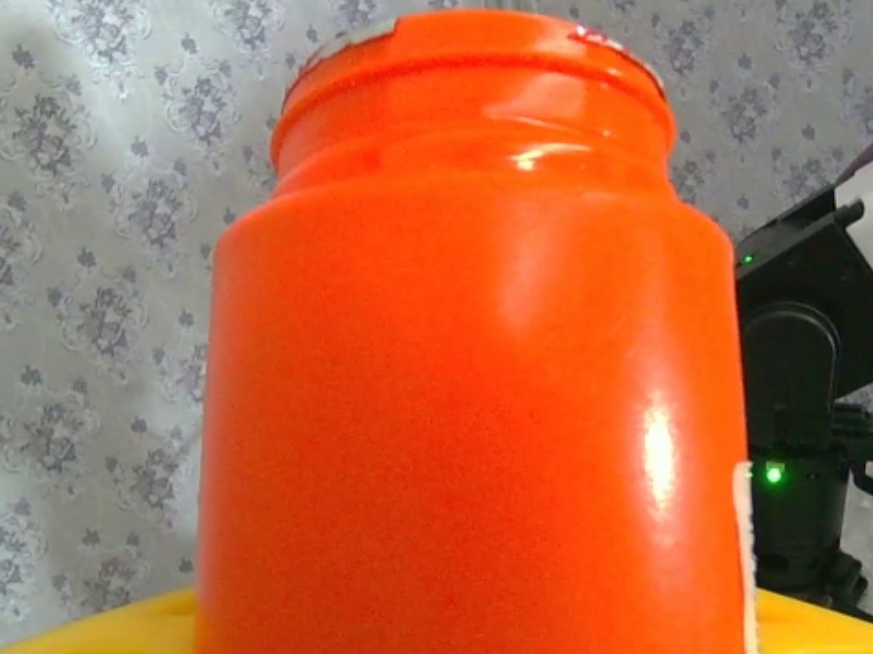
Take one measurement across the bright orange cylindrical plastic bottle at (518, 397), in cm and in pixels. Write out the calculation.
Real size ≈ 4.8 cm
Edge pixels: (206, 397), (743, 397)
Apparent size = 743 - 206 = 537 px
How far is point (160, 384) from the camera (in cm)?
55.0
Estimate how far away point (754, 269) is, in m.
0.26
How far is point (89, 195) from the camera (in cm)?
49.3
